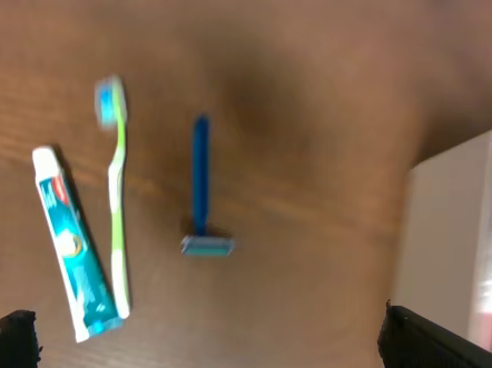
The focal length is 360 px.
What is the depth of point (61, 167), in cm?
29.5
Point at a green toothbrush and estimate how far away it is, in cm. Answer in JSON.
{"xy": [111, 110], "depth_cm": 29.6}
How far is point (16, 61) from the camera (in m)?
0.313
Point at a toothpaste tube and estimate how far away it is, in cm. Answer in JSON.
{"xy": [94, 311], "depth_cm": 26.4}
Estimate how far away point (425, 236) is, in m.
0.261
